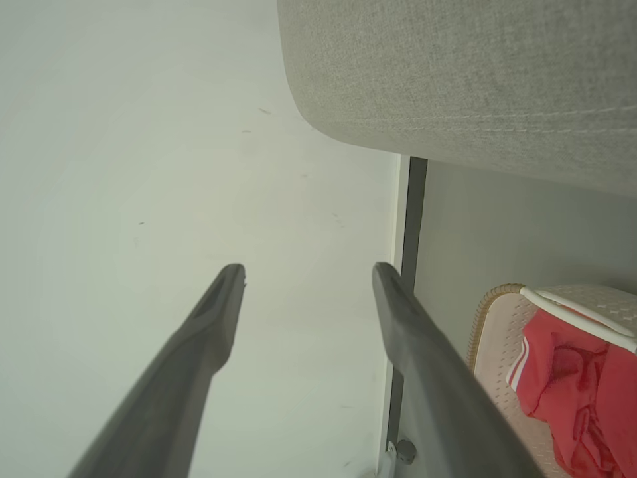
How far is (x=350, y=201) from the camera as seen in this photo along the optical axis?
70.3 cm

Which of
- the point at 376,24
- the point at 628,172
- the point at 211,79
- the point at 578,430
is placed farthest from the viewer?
the point at 211,79

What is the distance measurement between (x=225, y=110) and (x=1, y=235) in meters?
0.46

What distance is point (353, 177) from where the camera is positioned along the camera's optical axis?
687 mm

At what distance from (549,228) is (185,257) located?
0.64 metres

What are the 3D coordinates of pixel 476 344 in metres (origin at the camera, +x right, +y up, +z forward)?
(0.221, -0.147, 0.435)

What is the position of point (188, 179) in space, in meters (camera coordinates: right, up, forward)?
(-0.243, 0.110, 0.609)

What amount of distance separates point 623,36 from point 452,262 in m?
0.63

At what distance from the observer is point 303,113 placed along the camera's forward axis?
43.4 cm

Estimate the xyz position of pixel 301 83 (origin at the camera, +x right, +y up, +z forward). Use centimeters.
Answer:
(-1.9, 17.0, 36.5)

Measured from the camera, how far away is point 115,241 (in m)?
0.61

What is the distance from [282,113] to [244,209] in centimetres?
19.5

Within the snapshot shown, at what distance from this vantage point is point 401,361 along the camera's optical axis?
82mm

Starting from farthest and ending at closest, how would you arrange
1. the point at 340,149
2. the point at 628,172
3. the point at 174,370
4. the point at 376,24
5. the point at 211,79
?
the point at 340,149, the point at 211,79, the point at 376,24, the point at 628,172, the point at 174,370

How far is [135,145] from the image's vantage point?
56.8cm

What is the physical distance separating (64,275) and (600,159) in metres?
0.78

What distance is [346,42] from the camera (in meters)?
0.23

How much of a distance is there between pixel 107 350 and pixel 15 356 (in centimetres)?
17.6

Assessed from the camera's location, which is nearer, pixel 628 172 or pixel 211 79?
pixel 628 172

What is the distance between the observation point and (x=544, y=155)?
149 mm

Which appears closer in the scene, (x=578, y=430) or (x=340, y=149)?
(x=578, y=430)

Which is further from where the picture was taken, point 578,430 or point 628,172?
point 578,430

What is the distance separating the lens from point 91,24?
1.626 feet
